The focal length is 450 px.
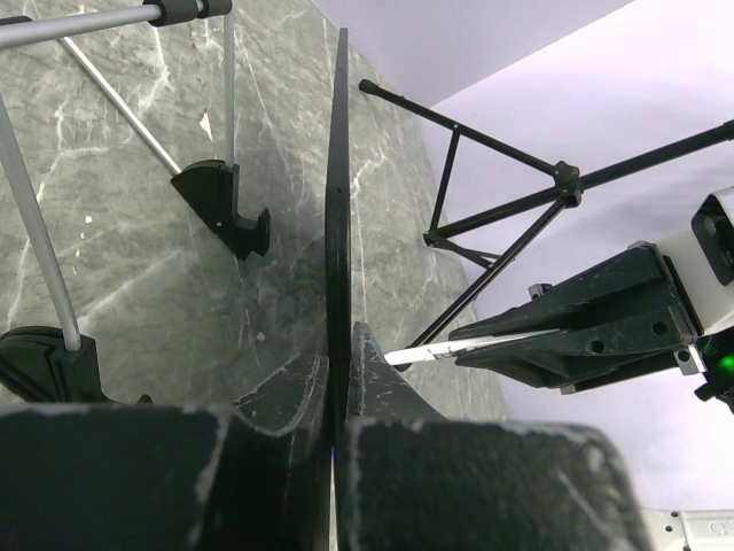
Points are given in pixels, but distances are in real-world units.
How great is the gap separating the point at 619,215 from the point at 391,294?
49.2 centimetres

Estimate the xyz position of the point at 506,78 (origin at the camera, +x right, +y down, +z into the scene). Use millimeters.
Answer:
(275, -390, 871)

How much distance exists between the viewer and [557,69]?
826 mm

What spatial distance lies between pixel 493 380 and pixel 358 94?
51.9cm

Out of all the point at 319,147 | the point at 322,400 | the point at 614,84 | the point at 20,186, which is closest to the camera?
the point at 322,400

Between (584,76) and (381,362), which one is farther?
(584,76)

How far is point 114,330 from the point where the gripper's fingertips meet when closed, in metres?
0.137

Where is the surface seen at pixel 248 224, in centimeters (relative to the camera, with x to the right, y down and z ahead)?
(-7.9, -3.6, 30.1)

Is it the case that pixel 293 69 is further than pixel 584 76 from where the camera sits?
No

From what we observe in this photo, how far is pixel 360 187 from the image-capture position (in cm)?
54.7

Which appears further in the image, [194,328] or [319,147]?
[319,147]

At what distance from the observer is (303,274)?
0.378 metres

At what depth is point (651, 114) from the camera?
0.750 m

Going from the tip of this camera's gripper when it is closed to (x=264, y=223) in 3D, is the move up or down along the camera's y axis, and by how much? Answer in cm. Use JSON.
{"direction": "up", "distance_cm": 5.5}

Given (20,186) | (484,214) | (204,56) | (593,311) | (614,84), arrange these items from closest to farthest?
(20,186)
(593,311)
(204,56)
(484,214)
(614,84)

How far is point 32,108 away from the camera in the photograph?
0.722 ft

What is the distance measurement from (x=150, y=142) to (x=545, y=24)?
77.9 cm

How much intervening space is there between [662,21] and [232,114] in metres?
0.831

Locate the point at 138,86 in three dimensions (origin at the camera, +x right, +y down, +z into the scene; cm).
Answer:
(-14.6, -12.3, 28.5)

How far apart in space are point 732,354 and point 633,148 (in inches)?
22.10

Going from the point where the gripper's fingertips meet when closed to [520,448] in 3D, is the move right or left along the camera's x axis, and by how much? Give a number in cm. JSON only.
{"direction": "right", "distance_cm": 1.7}

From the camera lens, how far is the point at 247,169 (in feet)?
1.178

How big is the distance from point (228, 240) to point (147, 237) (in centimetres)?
5.9

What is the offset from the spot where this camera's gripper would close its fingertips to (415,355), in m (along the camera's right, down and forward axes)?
(0.036, 0.028, 0.120)

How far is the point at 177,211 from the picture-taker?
0.919 feet

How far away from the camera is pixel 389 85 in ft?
2.787

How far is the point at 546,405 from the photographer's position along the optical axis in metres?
0.801
